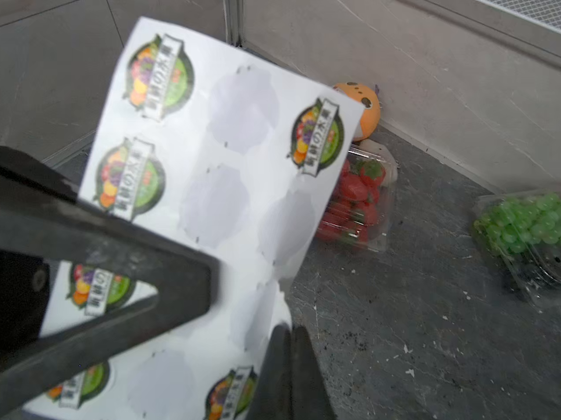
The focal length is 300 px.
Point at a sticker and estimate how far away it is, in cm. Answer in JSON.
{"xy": [317, 140], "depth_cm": 9.0}
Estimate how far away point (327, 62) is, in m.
0.666
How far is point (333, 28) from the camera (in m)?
0.609
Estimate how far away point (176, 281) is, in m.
0.083
